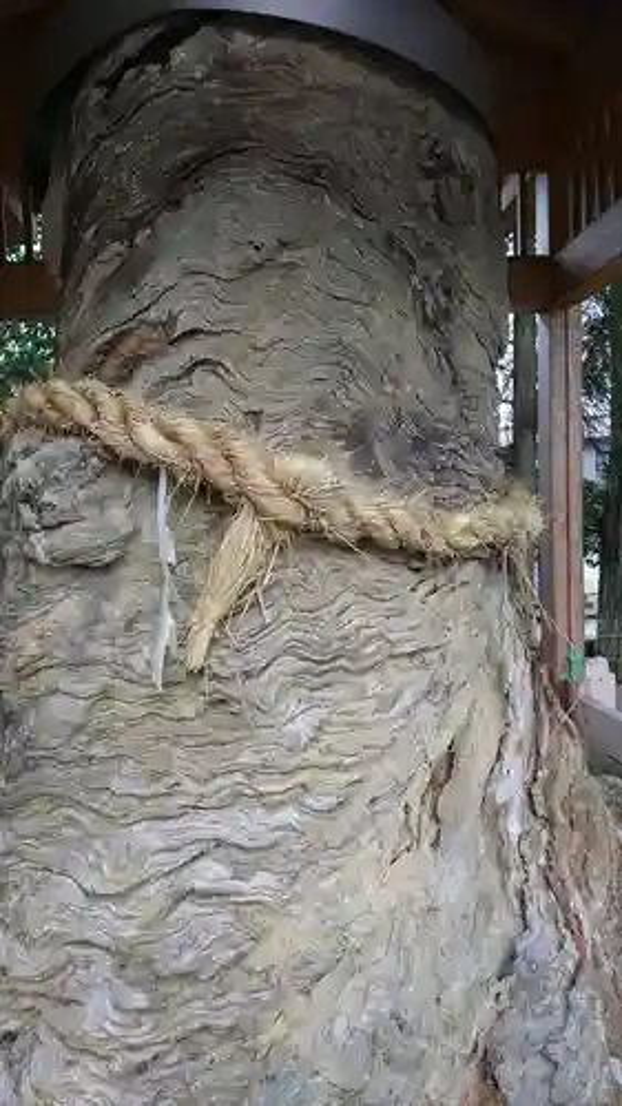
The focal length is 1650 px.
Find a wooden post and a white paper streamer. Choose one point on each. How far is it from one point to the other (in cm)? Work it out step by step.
Wooden post: pixel (561, 494), depth ≈ 485.3 cm
White paper streamer: pixel (167, 585), depth ≈ 311.6 cm
Gap across the image ≈ 103.1 cm
Depth gap = 485.3 - 311.6 = 173.7 cm
Straight-line distance = √(gap across the image² + depth gap²) = √(103.1² + 173.7²) = 202.0 cm
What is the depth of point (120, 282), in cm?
325.4
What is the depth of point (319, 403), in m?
3.221
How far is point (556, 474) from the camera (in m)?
4.836
